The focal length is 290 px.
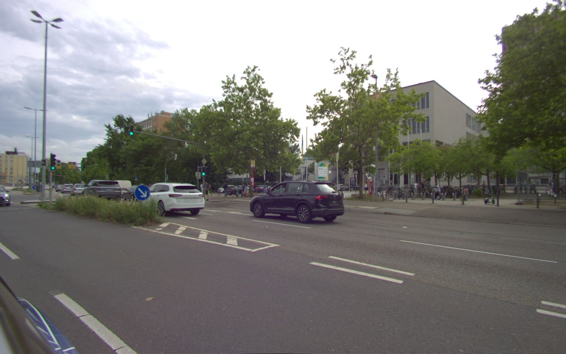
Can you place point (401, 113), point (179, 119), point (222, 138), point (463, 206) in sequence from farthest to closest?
point (179, 119)
point (222, 138)
point (401, 113)
point (463, 206)

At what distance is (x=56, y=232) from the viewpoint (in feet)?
28.6

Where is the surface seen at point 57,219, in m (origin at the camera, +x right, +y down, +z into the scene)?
(-9.21, 1.75, 12.21)

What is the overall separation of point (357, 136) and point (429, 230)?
39.9 ft

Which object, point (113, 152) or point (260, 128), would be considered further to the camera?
point (113, 152)

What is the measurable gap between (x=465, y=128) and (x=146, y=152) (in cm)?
7279

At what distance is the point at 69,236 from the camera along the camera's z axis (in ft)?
26.3

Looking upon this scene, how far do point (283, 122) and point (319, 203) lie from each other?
22191mm

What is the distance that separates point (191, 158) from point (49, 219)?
4332cm

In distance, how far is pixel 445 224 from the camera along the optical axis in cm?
1094

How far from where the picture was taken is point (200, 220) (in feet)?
37.8

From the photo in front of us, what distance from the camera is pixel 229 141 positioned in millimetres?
28698

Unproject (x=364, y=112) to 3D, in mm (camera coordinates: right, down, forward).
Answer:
(5811, -4169, 19962)

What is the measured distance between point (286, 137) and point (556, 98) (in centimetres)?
2054

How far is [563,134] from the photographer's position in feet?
50.2

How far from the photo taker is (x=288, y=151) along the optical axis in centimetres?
3394

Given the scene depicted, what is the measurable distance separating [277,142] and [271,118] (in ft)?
8.26

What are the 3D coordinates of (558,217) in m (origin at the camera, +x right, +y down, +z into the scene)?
(11.11, 1.60, 11.70)

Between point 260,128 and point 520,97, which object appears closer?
point 520,97

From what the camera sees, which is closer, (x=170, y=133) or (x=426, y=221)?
(x=426, y=221)

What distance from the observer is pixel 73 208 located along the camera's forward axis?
45.4 ft

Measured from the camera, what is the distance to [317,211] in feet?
34.8

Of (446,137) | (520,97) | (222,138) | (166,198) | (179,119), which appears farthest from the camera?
(446,137)
